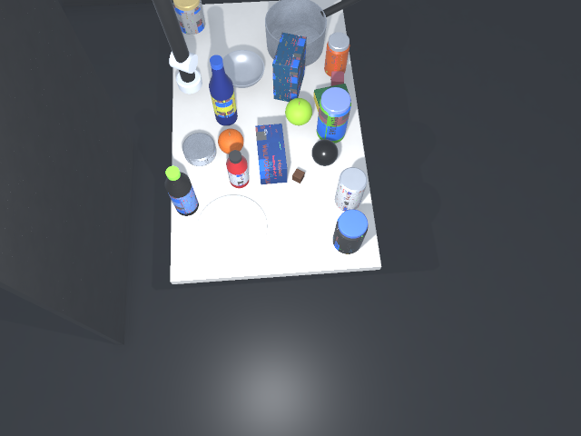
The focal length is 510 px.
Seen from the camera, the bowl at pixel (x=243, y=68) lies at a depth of 1.4 meters.
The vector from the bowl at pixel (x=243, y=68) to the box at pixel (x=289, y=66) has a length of 0.2 meters.
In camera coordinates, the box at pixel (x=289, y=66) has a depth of 1.3 meters.
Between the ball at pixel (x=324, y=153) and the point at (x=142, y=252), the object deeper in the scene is the point at (x=142, y=252).
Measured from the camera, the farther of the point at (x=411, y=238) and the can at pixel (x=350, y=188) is the point at (x=411, y=238).
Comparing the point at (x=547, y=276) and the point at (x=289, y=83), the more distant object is the point at (x=547, y=276).
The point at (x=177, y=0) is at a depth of 1.4 meters.
